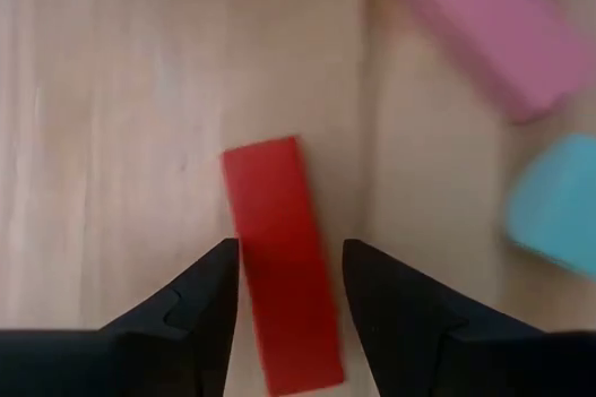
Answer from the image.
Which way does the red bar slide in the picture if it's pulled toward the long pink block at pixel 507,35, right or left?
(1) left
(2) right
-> (2) right
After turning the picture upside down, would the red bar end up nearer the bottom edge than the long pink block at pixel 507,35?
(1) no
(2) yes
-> (1) no
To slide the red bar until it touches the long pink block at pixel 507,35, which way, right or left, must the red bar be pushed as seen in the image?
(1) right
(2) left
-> (1) right
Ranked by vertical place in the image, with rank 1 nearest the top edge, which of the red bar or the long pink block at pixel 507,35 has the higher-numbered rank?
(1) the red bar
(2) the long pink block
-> (1) the red bar
